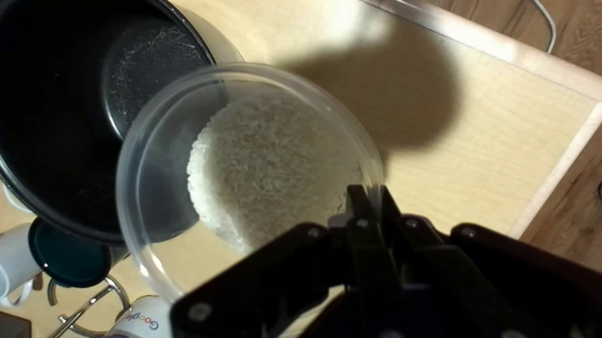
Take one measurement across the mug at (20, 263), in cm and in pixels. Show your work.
True span ~ 11.8 cm
Endpoints: (20, 225), (20, 303)
Apparent span = 303 - 225 = 78 px
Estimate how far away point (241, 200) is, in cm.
20.1
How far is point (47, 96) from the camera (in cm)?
36.3
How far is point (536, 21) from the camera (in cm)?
102.9
